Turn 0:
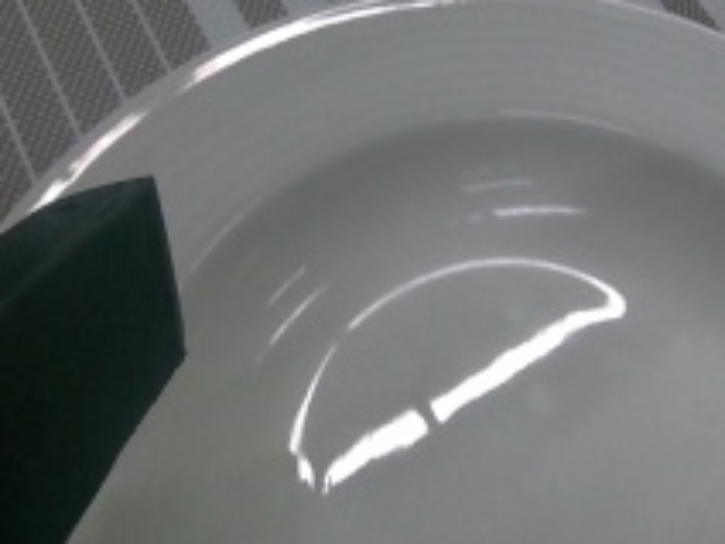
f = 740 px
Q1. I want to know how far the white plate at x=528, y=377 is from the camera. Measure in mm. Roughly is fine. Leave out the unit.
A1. 157

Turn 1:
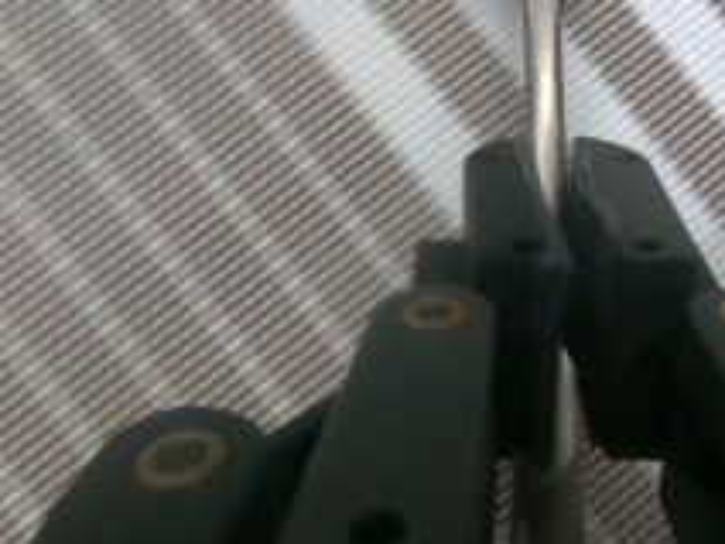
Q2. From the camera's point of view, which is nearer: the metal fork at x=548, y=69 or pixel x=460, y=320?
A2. pixel x=460, y=320

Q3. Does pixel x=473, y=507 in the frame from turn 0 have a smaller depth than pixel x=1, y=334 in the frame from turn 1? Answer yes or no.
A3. No.

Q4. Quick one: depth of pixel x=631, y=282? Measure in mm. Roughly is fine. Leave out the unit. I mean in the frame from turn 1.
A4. 78

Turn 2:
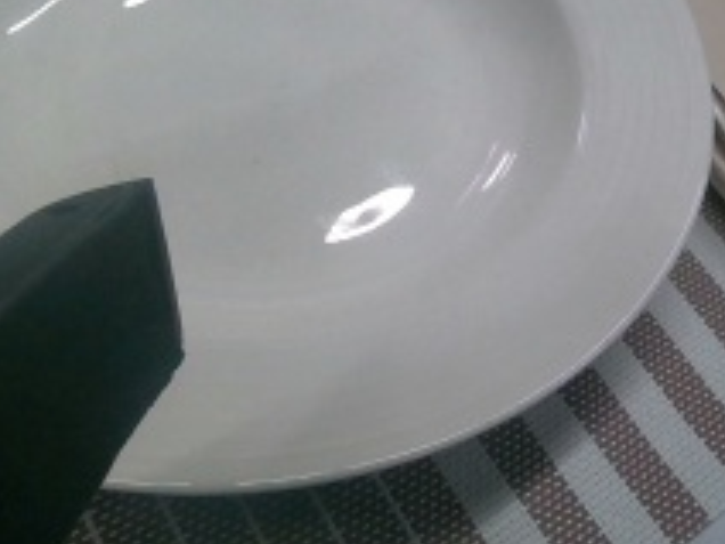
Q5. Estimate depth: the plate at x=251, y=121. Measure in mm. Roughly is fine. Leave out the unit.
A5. 195

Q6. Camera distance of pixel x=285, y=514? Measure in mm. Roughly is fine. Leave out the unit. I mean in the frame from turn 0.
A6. 147

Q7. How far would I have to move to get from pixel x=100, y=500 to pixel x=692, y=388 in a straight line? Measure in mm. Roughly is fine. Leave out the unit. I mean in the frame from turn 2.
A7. 133

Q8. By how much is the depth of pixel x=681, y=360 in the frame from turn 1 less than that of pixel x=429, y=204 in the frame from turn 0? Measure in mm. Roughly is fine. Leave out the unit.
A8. 89

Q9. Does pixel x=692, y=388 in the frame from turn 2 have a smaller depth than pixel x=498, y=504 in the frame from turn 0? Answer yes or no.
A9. No.

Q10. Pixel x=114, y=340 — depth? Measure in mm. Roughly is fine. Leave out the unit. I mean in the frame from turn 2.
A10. 80

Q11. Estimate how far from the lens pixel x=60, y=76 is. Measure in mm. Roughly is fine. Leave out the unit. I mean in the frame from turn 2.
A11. 196

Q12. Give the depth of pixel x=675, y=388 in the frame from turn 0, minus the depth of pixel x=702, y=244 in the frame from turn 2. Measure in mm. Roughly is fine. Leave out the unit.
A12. -36

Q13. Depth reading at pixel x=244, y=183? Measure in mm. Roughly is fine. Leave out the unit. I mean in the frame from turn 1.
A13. 118

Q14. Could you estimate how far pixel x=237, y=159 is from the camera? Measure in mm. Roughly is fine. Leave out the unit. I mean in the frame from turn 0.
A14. 151

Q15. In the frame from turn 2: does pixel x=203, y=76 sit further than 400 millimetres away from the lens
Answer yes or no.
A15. No.

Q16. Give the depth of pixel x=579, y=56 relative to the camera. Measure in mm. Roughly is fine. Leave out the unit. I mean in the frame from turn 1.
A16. 114

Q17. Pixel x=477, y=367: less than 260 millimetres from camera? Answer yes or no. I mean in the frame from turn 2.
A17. Yes.

